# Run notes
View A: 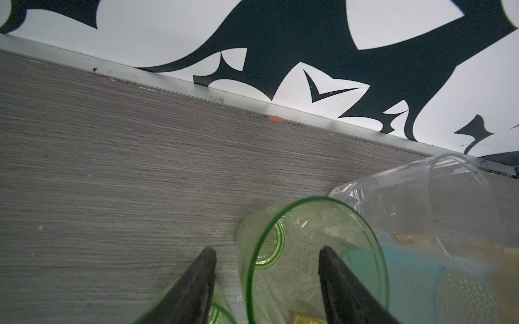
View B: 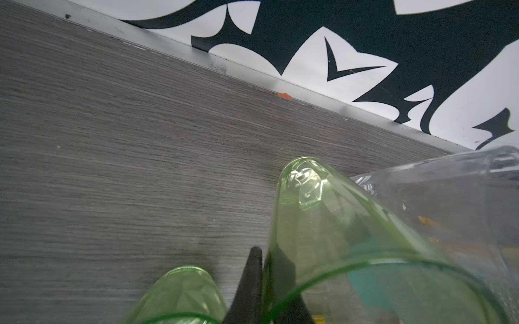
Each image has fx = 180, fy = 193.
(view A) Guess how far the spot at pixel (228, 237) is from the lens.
about 8.4 inches
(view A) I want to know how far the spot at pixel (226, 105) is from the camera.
about 10.4 inches
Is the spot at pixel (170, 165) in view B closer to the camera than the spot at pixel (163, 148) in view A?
yes
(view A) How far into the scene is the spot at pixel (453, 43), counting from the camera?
about 7.3 inches
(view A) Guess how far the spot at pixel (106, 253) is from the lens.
about 7.1 inches
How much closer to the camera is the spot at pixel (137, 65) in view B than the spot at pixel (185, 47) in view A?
1.2 inches
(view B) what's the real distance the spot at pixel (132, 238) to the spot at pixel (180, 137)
about 3.7 inches
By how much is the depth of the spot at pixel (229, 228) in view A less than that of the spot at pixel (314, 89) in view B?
2.2 inches
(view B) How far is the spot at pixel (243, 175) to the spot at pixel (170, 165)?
about 2.9 inches
